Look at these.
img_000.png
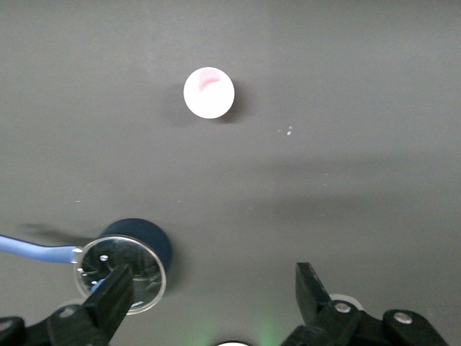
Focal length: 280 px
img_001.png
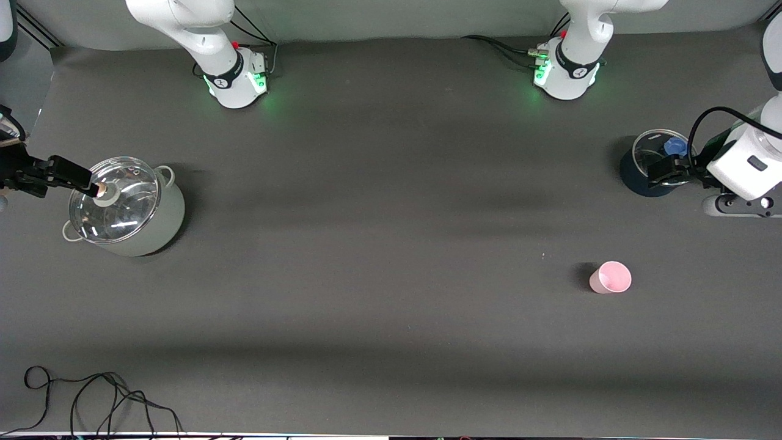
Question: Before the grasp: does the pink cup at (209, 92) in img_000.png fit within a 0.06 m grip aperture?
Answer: No.

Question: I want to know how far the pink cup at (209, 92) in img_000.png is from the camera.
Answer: 0.498 m.

